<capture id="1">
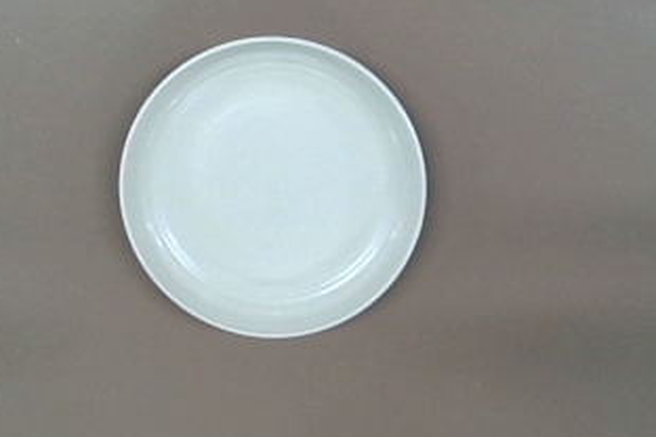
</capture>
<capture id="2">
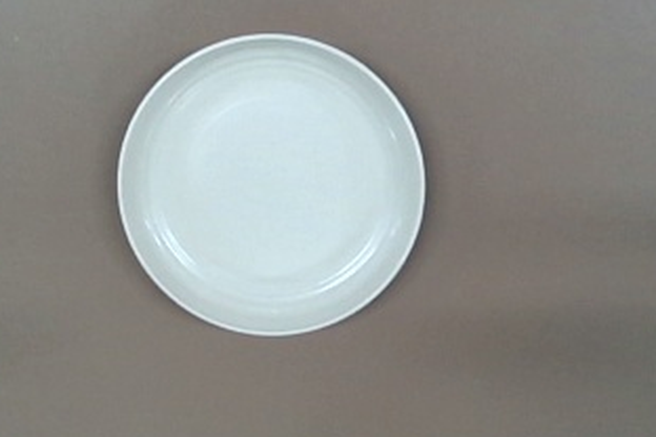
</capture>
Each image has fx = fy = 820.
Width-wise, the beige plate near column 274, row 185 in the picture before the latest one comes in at 20.0 centimetres.
